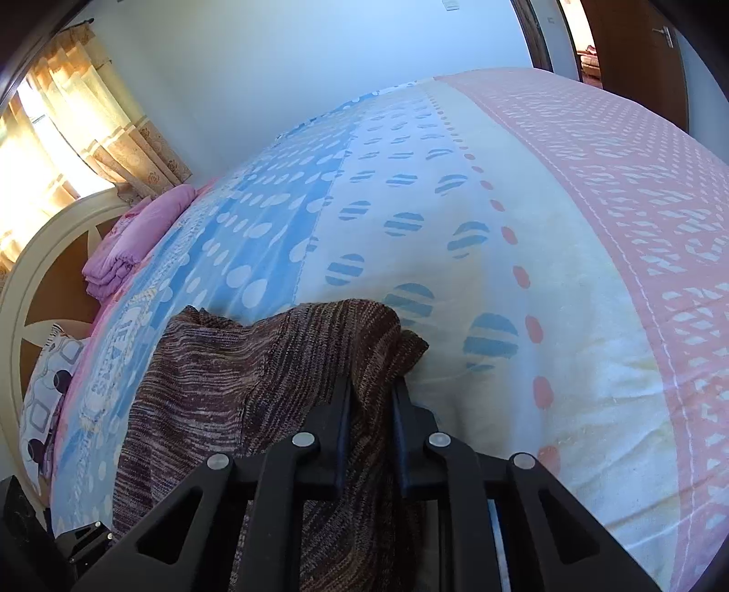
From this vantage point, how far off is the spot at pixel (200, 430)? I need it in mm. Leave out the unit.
139

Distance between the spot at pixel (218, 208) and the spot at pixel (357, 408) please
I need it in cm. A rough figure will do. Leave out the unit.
61

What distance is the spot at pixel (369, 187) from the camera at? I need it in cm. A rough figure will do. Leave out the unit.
26

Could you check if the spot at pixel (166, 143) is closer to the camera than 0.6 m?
no

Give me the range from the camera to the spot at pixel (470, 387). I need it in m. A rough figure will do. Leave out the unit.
0.11

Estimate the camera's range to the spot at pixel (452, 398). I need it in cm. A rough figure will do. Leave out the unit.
11

